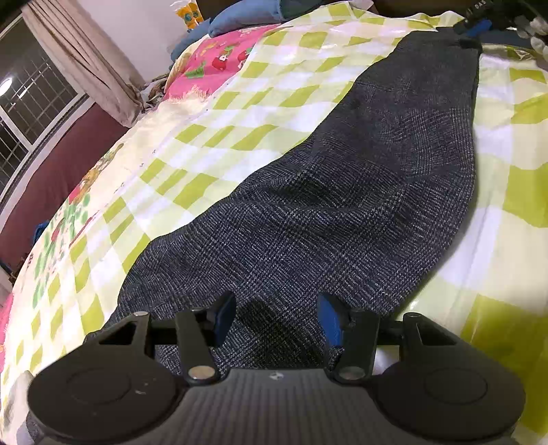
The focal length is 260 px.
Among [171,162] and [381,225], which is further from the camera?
[171,162]

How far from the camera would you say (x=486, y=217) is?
12.0cm

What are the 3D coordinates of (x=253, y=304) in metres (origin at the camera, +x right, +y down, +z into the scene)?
(-0.015, 0.042, 0.155)

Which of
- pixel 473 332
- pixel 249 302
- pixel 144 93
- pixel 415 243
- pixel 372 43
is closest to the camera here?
pixel 473 332

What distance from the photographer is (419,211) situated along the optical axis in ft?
0.465

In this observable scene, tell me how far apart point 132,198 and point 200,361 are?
1.434 ft

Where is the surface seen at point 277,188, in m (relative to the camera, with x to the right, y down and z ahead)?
(0.000, -0.036, 0.191)

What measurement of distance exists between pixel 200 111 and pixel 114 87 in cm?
155.0

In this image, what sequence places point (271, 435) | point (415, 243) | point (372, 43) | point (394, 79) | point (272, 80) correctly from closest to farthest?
point (271, 435) → point (415, 243) → point (394, 79) → point (372, 43) → point (272, 80)

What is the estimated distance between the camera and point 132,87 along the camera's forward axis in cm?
149.8

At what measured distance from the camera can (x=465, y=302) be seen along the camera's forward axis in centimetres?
10.9

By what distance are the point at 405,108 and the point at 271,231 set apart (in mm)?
179

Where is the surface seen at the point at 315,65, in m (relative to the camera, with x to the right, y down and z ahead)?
(0.070, -0.318, 0.398)

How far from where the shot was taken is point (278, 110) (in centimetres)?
35.7

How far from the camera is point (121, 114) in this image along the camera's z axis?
147.9cm

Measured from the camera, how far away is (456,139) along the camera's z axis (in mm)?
156

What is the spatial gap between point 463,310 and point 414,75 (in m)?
0.278

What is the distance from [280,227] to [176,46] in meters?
1.283

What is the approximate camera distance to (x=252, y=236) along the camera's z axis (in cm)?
18.0

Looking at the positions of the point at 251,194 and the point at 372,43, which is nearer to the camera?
the point at 251,194

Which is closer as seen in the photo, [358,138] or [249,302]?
[249,302]

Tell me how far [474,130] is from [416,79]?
0.123 meters

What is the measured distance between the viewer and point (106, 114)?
56.05 inches
